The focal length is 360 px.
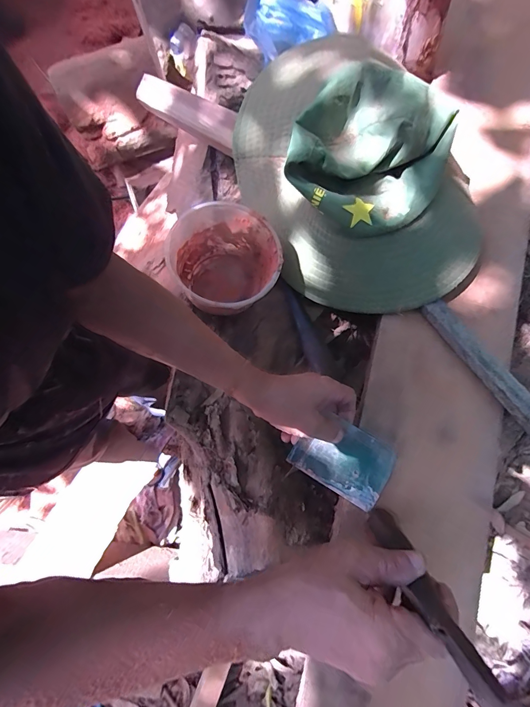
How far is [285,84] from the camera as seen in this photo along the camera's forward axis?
0.427m

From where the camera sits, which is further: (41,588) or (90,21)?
(90,21)

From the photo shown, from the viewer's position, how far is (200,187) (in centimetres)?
52.6

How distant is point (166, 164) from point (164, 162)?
1.3cm

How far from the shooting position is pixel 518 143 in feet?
1.647

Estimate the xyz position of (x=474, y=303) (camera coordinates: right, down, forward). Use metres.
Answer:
(0.274, -0.066, 0.464)

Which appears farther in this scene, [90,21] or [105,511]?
[90,21]

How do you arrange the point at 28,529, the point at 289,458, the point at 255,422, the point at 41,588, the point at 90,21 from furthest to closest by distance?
1. the point at 90,21
2. the point at 28,529
3. the point at 255,422
4. the point at 289,458
5. the point at 41,588

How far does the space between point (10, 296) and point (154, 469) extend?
3.574 ft

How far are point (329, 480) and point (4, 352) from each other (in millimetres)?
342

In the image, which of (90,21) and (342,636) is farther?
(90,21)

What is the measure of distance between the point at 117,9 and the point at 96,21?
0.119 m

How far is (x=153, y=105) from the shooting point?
0.497 metres

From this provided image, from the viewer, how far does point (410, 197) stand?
392mm

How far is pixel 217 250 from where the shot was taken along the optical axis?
1.676ft

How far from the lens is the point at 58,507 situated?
44.93 inches

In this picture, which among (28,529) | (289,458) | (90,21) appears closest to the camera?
(289,458)

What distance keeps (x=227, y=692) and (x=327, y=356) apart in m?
1.243

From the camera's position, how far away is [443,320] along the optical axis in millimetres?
430

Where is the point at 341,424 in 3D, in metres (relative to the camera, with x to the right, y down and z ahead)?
(0.091, 0.084, 0.421)

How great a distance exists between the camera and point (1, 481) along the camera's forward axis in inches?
19.60

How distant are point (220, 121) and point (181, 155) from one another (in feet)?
0.555

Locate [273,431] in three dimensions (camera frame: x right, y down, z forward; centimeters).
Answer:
(1.2, 11.3, 51.2)
